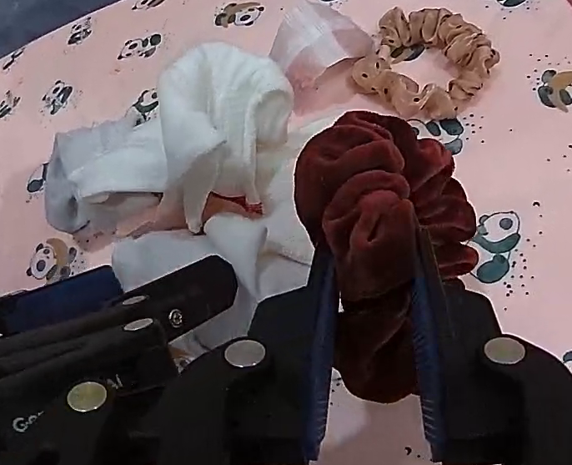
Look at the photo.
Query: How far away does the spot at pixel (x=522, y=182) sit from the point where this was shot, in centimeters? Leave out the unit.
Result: 20.3
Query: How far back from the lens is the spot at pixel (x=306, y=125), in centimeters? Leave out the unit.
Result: 25.2
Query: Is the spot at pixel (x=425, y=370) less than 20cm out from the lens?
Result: yes
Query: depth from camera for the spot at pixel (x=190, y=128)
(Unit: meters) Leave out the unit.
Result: 0.175
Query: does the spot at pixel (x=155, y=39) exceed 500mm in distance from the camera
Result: no
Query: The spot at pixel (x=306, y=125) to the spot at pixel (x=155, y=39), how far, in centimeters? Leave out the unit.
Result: 15.5
